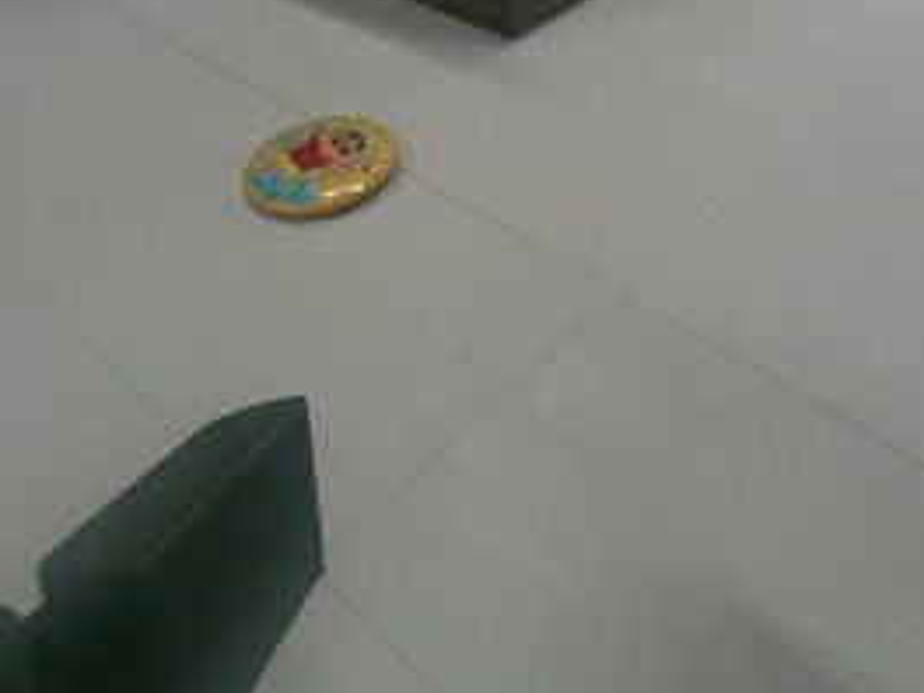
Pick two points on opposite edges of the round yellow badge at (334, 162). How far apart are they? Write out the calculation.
Physical size ~ 4.3 cm
Edge pixels: (242, 189), (394, 145)
Size in pixels = sqrt((394 - 242)**2 + (189 - 145)**2) = 158 px
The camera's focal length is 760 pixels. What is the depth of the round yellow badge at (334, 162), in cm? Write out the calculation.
Distance = focal length * physical size / size in pixels = 760 * 4.3 / 158 = 20.7 cm
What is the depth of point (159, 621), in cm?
6.1
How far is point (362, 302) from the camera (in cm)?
18.6
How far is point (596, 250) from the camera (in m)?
0.194
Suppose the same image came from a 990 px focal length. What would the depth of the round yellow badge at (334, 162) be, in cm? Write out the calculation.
Distance = focal length * physical size / size in pixels = 990 * 4.3 / 158 = 26.9 cm
